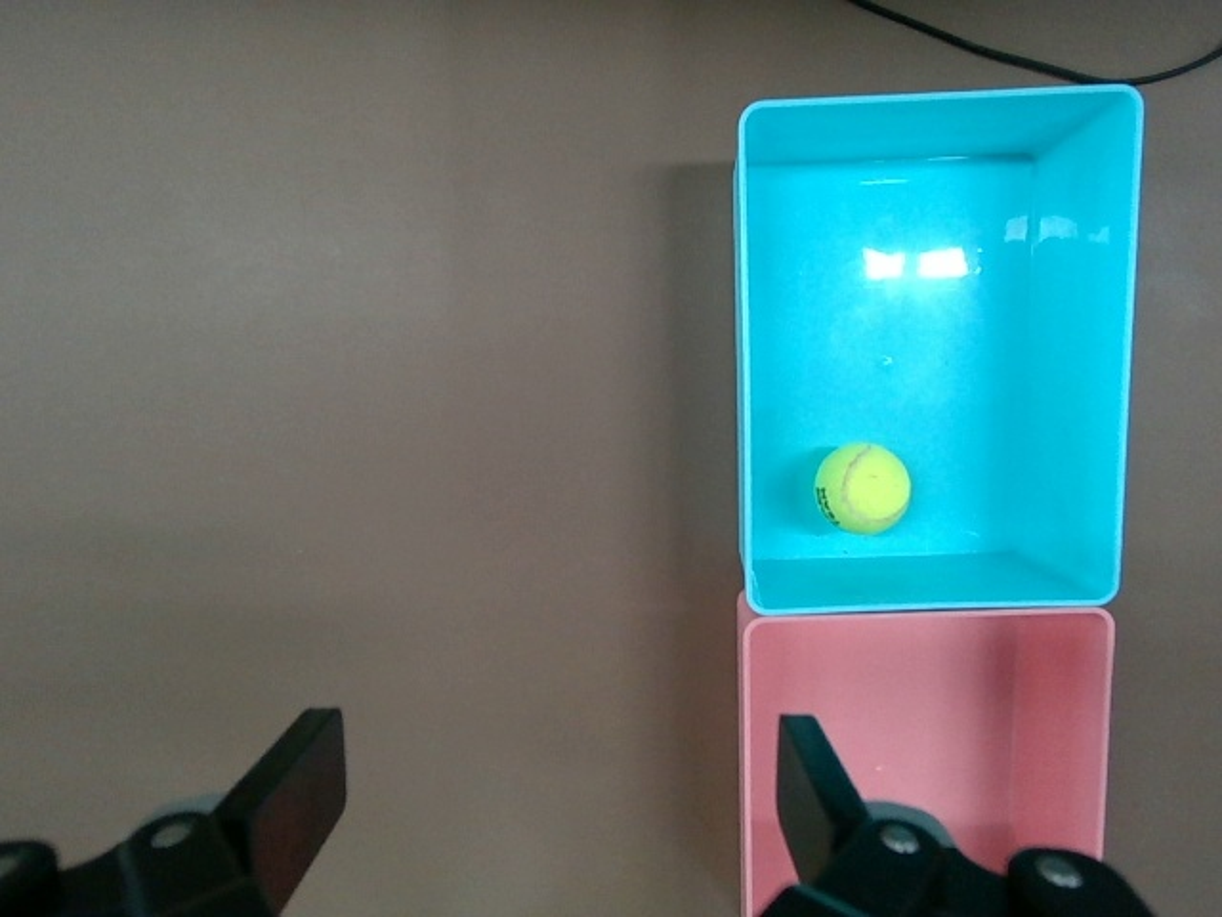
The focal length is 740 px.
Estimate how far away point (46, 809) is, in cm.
62.3
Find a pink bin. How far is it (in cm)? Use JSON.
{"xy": [917, 746], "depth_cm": 59.5}
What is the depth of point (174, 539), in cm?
59.1
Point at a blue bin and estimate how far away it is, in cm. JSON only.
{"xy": [917, 325], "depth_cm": 55.8}
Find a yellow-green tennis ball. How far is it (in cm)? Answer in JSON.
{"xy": [860, 486], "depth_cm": 51.0}
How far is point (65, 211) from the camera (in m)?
0.562
